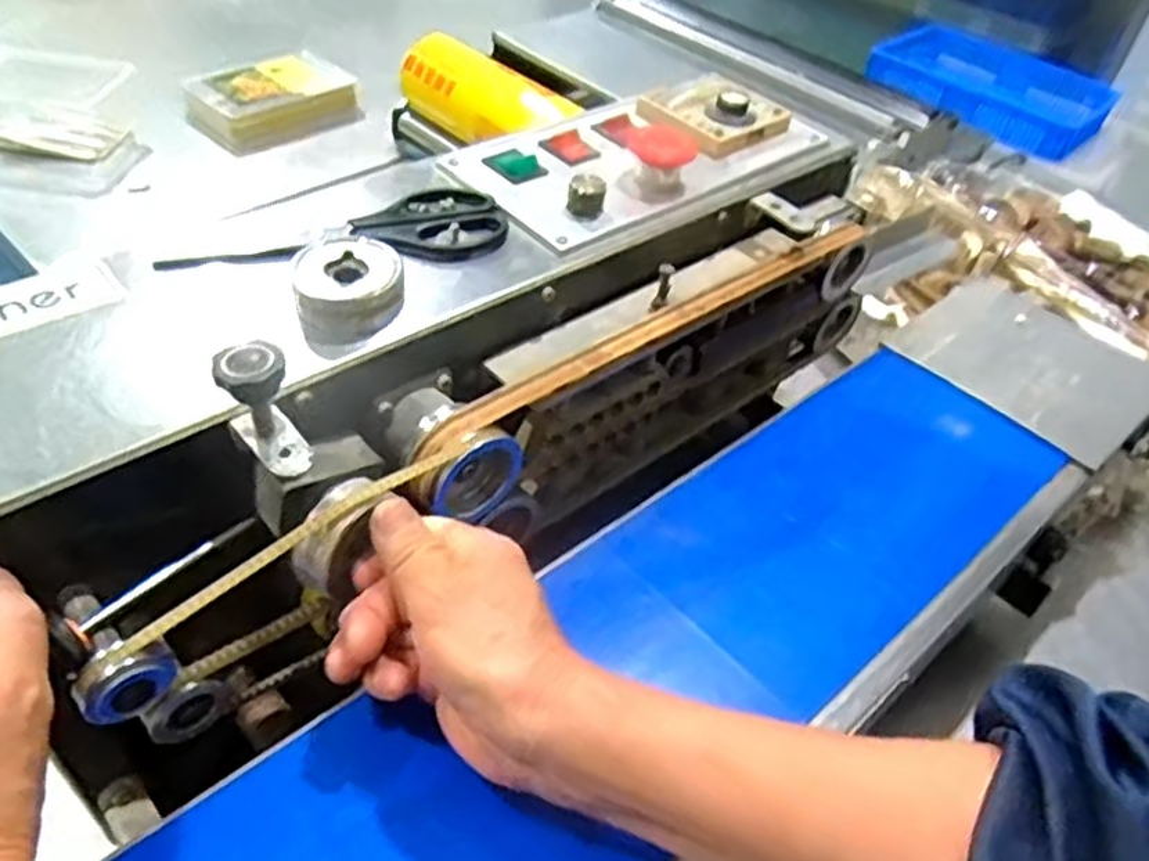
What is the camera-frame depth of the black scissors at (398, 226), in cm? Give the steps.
Edge pixels: (160, 260), (491, 251)
Physical size parallel to the image plane ≈ 16.6 cm
Size in the image = √((491 − 160)² + (260 − 251)²) = 331 px
Focal length ≈ 860 px
Distance = focal length × physical size / size in the image = 860 × 16.6 / 331 = 43.1 cm
